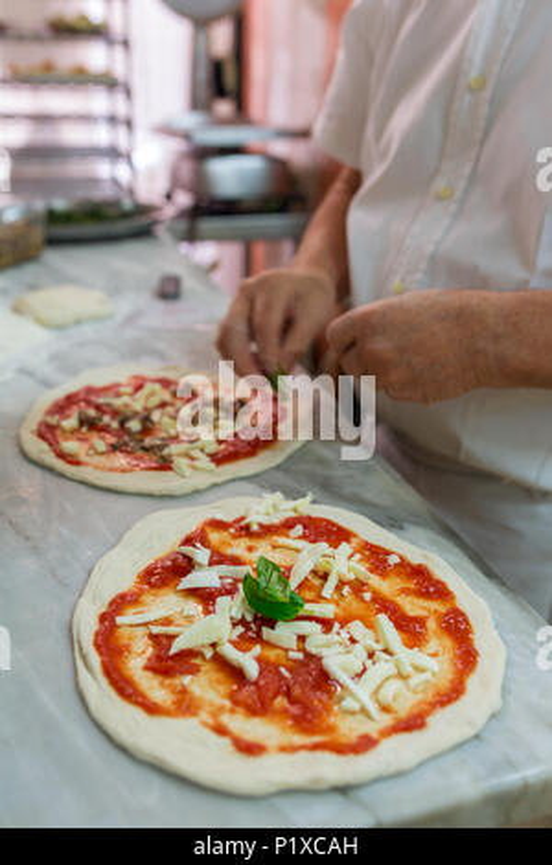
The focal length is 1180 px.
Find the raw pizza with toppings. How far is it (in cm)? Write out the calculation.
Pixel: (280, 648)
Opposite edges: (74, 626), (501, 667)
Size in pixels = √((501 − 74)² + (667 − 626)²) = 429 px
Physical size ≈ 35.8 cm
Distance from the camera = focal length × physical size ÷ size in pixels = 1180 × 35.8 ÷ 429 = 98.5 cm
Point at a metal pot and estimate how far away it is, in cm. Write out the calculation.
Pixel: (234, 177)
Opposite edges: (175, 175), (291, 179)
Size in pixels = √((291 − 175)² + (179 − 175)²) = 116 px
Physical size ≈ 22.8 cm
Distance from the camera = focal length × physical size ÷ size in pixels = 1180 × 22.8 ÷ 116 = 231.9 cm
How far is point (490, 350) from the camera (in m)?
1.10
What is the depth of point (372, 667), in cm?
96.6
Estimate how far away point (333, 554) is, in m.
1.09
